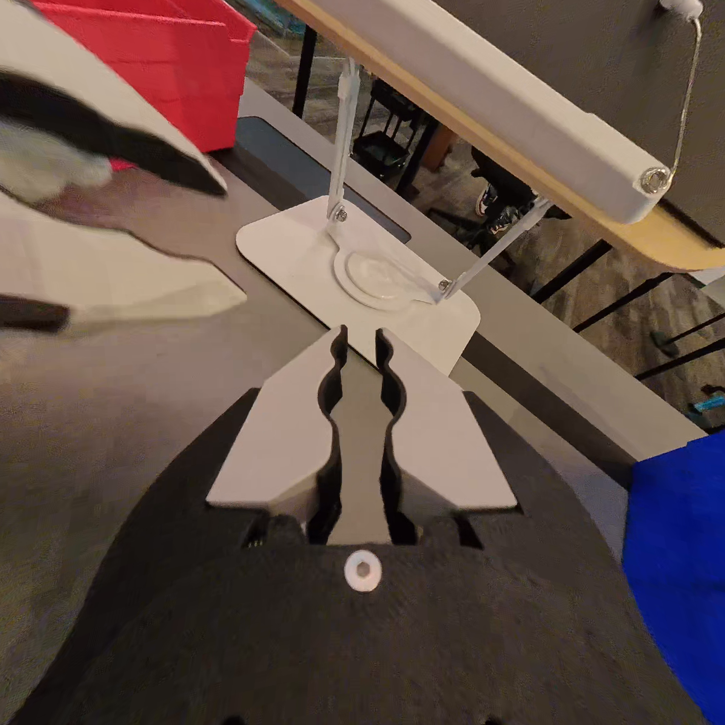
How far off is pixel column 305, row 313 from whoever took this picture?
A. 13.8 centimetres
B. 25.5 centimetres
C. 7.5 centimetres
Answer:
B. 25.5 centimetres
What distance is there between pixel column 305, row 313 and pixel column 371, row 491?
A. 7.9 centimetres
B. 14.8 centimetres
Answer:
B. 14.8 centimetres
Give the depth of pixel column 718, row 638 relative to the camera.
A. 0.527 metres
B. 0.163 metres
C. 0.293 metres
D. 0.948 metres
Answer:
B. 0.163 metres
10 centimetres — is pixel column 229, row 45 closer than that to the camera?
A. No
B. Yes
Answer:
A. No
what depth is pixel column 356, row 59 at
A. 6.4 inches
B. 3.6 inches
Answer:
A. 6.4 inches
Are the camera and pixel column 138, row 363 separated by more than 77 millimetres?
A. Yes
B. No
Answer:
A. Yes
